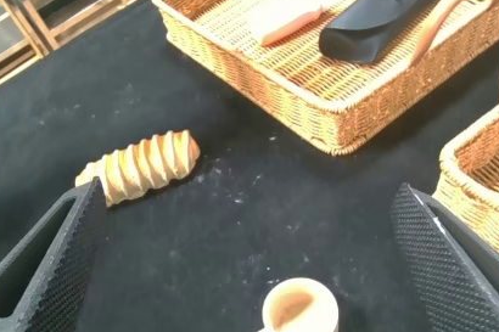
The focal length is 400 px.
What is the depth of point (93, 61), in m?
0.664
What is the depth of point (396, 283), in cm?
32.5
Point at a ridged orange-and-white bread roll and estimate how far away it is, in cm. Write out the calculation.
Pixel: (139, 168)
Edge pixels: (128, 146), (147, 190)
Size in pixels = sqrt((147 - 128)**2 + (190 - 146)**2) = 48 px
True size ~ 5.5 cm
Depth = focal length * true size / size in pixels = 400 * 5.5 / 48 = 45.8 cm
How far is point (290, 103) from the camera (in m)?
0.423
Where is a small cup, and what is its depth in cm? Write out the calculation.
Pixel: (301, 303)
Edge pixels: (262, 314), (337, 322)
Size in pixels = sqrt((337 - 262)**2 + (322 - 314)**2) = 75 px
True size ~ 5.6 cm
Depth = focal length * true size / size in pixels = 400 * 5.6 / 75 = 29.9 cm
